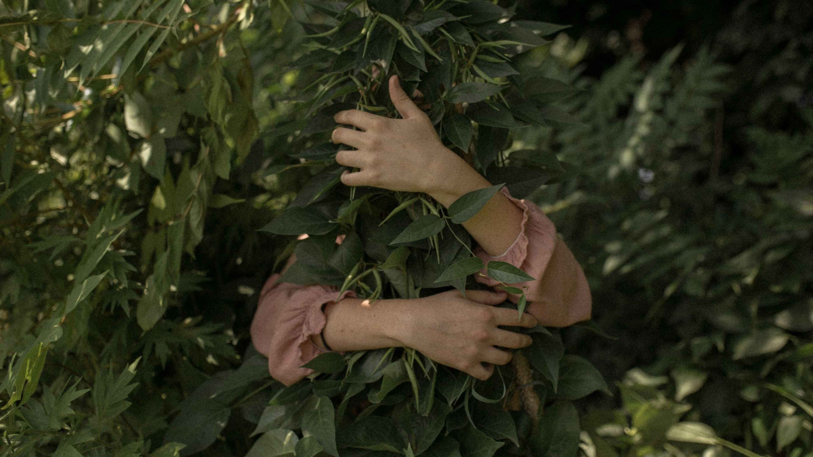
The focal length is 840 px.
1. Would the person hugging tree go between two walls 290 millimetres apart? True or false?
False.
2. what depth is the pink blouse at
Answer in mm. Digits only.
986
